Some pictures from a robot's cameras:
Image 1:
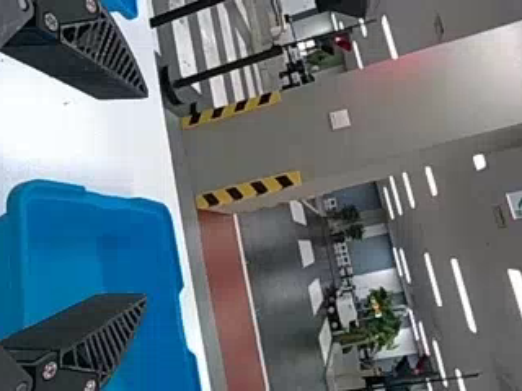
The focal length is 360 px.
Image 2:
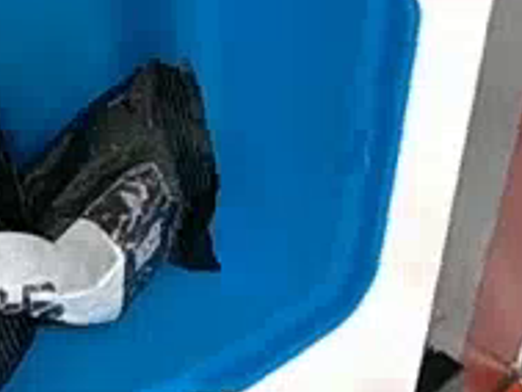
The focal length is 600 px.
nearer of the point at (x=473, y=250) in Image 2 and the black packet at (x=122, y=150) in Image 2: the black packet at (x=122, y=150) in Image 2
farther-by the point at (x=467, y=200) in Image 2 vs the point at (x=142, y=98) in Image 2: 7 feet
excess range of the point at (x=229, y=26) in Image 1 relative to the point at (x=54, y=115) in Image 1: 16 feet
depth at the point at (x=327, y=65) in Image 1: 25 feet
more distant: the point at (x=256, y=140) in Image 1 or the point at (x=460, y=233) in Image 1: the point at (x=460, y=233) in Image 1
